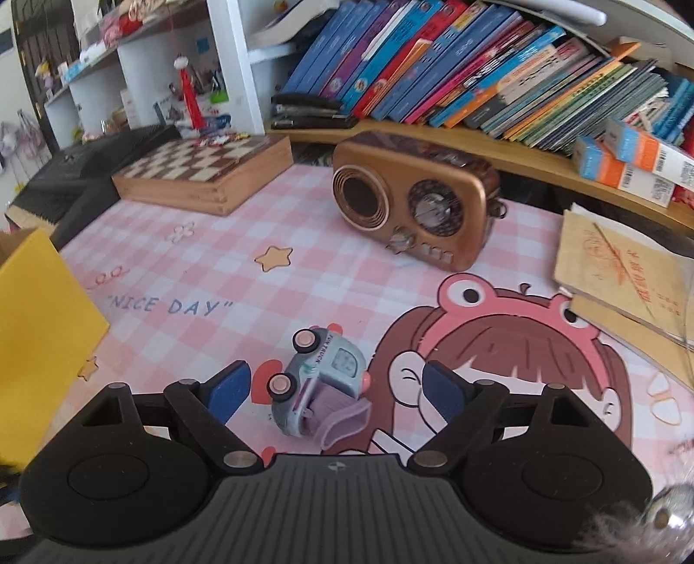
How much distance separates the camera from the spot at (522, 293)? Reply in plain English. The spot at (522, 293) is at a depth of 230 millimetres.
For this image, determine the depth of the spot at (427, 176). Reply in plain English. The z-distance from the camera to the spot at (427, 176) is 212 millimetres.
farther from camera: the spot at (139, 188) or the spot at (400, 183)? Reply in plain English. Comparing the spot at (400, 183) and the spot at (139, 188), the more distant object is the spot at (139, 188).
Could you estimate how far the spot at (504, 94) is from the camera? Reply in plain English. The spot at (504, 94) appears at a camera distance of 320 millimetres.
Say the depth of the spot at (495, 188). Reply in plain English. The distance from the camera to the spot at (495, 188) is 204 millimetres.
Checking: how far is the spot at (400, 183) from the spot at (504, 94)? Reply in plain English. The segment joining the spot at (400, 183) and the spot at (504, 94) has a length of 256 millimetres.
